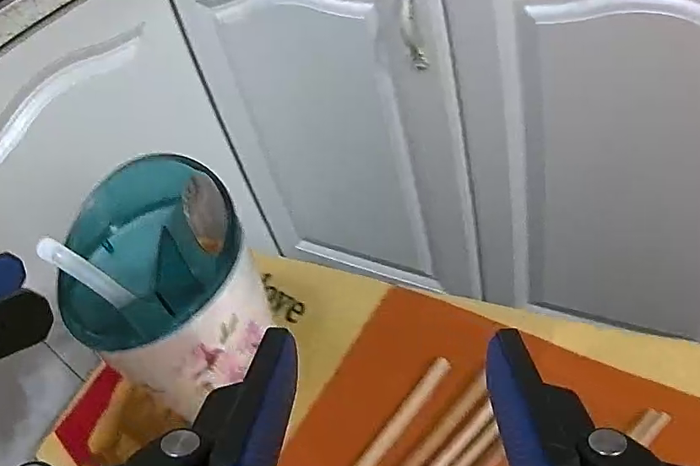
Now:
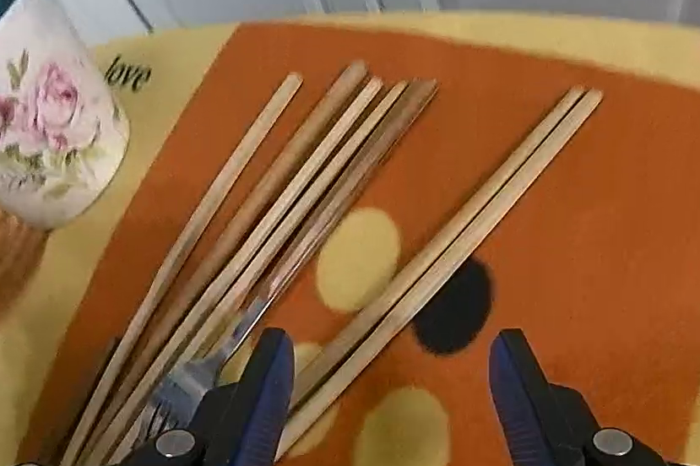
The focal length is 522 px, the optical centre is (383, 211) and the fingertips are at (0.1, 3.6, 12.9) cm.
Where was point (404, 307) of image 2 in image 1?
out of view
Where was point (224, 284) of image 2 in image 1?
out of view
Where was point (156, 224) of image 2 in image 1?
[320, 460]
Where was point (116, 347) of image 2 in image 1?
out of view
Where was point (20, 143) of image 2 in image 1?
[214, 379]
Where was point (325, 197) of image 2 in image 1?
out of view
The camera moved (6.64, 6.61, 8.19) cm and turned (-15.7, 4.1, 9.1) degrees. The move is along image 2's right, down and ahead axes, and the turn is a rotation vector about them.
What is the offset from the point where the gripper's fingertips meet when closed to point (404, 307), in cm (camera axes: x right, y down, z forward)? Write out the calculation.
Match in image 1: out of view, so can't triangulate
Depth by eye ≈ 17.4 cm
Right of the camera = (x - centre x) * depth / focal length = (404 - 383) * 17.4 / 522 = 0.7 cm
Down from the camera = (y - centre y) * depth / focal length = (307 - 211) * 17.4 / 522 = 3.2 cm
Offset = (right, down, depth) - fingertips = (0.7, 3.2, 17.4) - (0.1, 3.6, 12.9) = (0.6, -0.4, 4.5) cm
Between the fingers? no
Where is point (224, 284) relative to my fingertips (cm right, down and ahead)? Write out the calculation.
Match in image 1: out of view, so can't triangulate
Depth by eye ≈ 20.0 cm
Right of the camera ≈ -6.4 cm
Down from the camera ≈ 2.9 cm
Offset = (right, down, depth) - fingertips = (-6.4, 2.9, 20.0) - (0.1, 3.6, 12.9) = (-6.5, -0.7, 7.1) cm
Between the fingers? no
